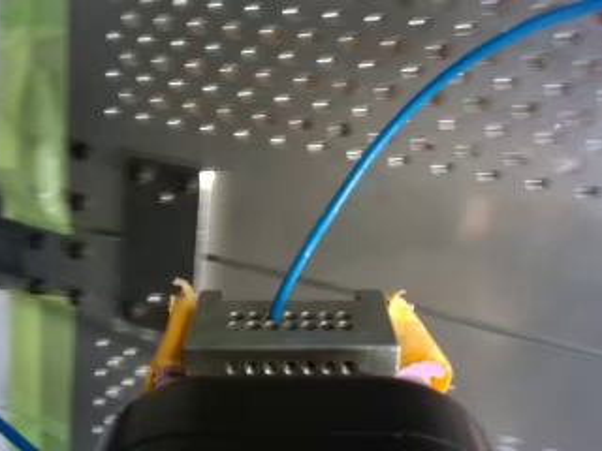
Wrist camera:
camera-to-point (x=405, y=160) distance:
26.7 cm
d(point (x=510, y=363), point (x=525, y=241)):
5.8 cm
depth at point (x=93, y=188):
32.4 cm
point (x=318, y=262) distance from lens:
28.9 cm
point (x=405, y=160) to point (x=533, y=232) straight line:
6.4 cm
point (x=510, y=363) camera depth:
26.6 cm
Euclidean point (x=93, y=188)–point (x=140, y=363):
10.8 cm
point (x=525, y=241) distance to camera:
25.6 cm
